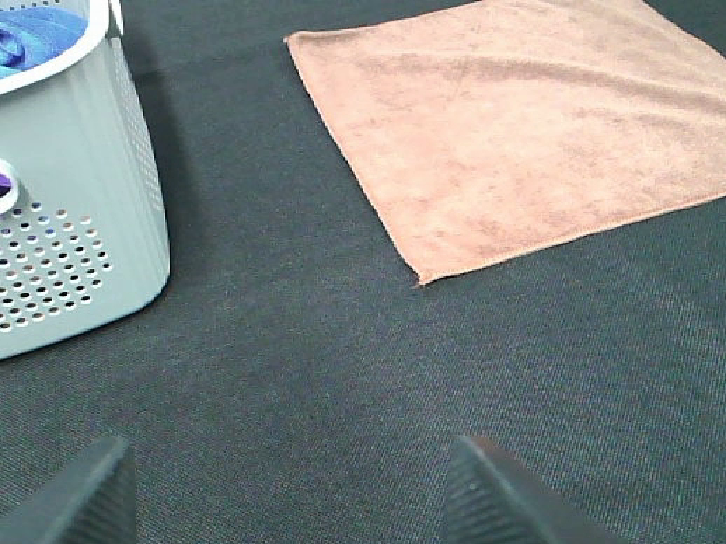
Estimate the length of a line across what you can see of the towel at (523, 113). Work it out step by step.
Real size ≈ 33.2 cm
Endpoints: (348, 162), (722, 58)
Size in the image = √((722 - 348)² + (162 - 58)²) = 388 px
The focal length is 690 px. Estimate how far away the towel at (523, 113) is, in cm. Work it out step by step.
Distance from the camera = focal length · real size / size in the image = 690 · 33.2 / 388 = 59.0 cm
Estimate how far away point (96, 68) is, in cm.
34.6
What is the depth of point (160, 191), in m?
0.512
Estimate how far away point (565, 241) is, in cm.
47.8
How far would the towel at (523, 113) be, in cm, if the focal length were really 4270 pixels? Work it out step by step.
Distance from the camera = focal length · real size / size in the image = 4270 · 33.2 / 388 = 365.4 cm
